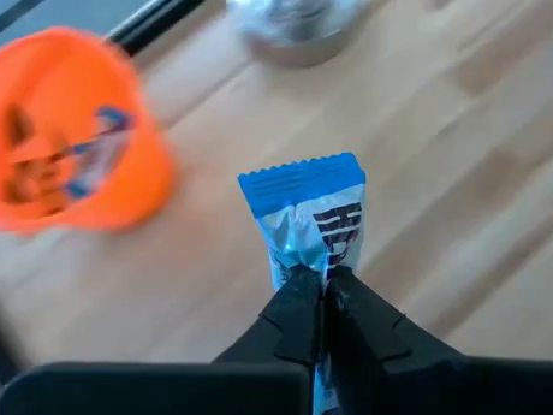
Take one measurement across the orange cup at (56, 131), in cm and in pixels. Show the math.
Actual span ≈ 14.3 cm
Edge pixels: (52, 29), (60, 225)
Span in pixels = sqrt((60 - 52)^2 + (225 - 29)^2) = 196 px
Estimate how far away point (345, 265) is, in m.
0.102
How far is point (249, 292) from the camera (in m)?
0.343
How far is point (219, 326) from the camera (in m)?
0.339
